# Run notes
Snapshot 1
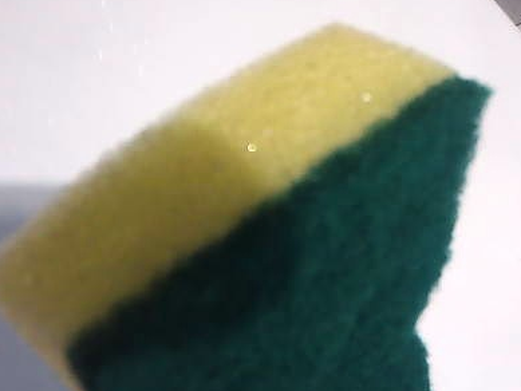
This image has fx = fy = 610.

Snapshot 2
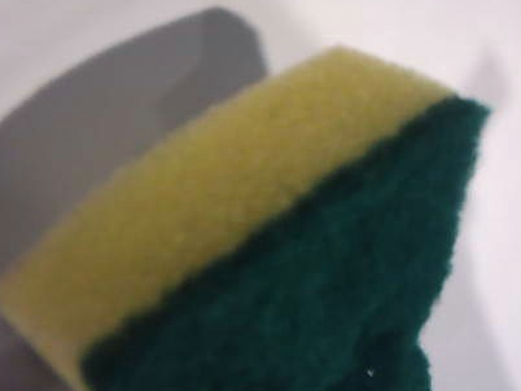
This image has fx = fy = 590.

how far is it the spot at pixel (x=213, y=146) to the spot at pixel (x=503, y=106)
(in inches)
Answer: Around 7.4 inches
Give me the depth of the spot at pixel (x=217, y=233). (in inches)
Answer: Around 2.7 inches
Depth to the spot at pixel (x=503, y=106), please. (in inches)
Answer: Around 9.2 inches
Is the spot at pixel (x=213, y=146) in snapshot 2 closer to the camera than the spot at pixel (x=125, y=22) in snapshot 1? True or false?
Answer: True
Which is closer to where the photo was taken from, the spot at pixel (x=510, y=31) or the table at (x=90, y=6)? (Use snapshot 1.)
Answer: The table at (x=90, y=6)
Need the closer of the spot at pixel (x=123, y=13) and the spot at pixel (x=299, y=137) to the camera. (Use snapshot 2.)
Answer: The spot at pixel (x=299, y=137)
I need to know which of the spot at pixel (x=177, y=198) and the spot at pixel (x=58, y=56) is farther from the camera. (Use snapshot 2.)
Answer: The spot at pixel (x=58, y=56)
